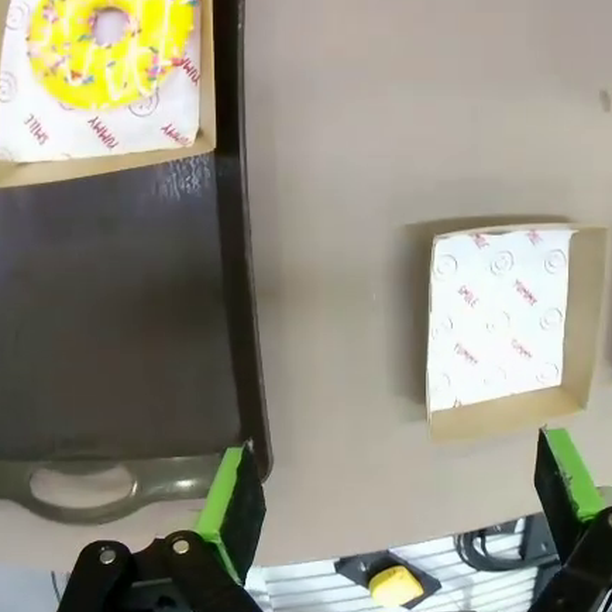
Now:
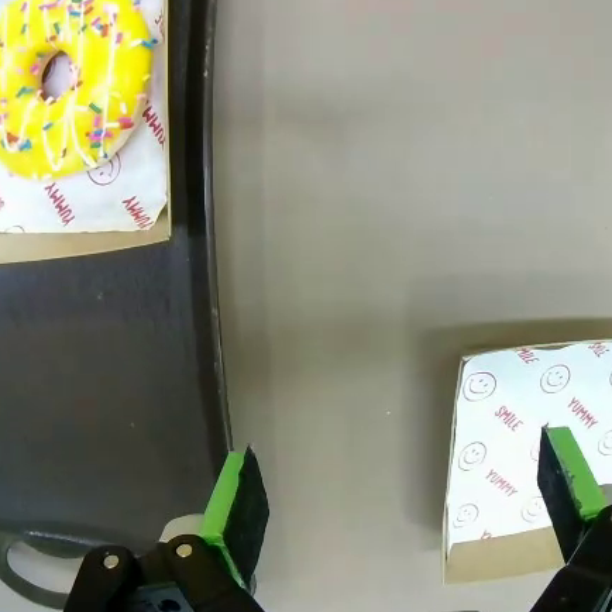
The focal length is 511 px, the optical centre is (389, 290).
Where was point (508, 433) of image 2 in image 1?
[468, 309]
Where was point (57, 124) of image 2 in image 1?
[119, 62]
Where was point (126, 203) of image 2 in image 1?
[164, 129]
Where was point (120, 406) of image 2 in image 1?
[151, 307]
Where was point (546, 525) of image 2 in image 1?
[506, 395]
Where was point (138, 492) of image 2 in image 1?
[164, 389]
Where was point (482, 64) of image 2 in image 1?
[437, 23]
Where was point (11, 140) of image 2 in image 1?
[75, 76]
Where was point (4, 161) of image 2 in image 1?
[60, 97]
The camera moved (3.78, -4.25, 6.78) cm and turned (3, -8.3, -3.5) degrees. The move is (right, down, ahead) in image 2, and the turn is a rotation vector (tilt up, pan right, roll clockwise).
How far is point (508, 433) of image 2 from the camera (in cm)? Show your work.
Match in image 1: (468, 309)
Lens distortion: too large to triangulate
Depth ≈ 26.9 cm
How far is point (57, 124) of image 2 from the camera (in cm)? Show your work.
Match in image 1: (119, 62)
Lens distortion: too large to triangulate
Depth ≈ 16.7 cm
